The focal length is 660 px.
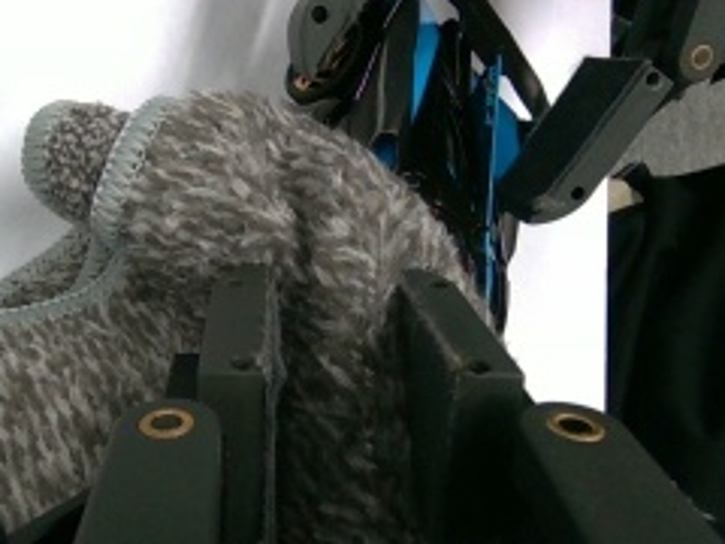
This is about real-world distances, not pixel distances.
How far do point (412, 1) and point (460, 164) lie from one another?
1.35 inches

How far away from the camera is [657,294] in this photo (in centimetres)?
32.8

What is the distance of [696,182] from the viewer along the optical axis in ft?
1.428

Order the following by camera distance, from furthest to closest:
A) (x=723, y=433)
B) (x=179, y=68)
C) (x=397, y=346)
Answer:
(x=723, y=433) > (x=179, y=68) > (x=397, y=346)

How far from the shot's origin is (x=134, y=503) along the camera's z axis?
55 mm

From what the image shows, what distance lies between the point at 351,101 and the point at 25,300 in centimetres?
8.2

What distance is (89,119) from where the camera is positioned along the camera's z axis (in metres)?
0.094

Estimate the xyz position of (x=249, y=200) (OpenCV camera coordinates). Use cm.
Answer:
(-1.6, -1.0, 8.9)

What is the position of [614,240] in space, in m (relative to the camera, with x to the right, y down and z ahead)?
(0.128, -0.016, 0.359)

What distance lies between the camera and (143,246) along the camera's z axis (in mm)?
89

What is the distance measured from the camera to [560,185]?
149mm

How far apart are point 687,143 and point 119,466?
1.445 m

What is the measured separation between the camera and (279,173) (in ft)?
0.308

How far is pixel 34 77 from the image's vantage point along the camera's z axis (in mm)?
146

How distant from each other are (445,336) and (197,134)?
0.144 feet

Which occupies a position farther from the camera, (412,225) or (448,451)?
(412,225)

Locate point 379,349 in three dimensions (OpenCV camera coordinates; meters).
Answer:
(0.002, 0.010, 0.089)

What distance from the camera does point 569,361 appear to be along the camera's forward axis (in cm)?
19.9

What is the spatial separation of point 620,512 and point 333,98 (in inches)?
4.46

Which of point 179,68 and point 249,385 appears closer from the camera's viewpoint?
point 249,385

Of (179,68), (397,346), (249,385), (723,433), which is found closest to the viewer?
(249,385)

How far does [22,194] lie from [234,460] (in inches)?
3.95
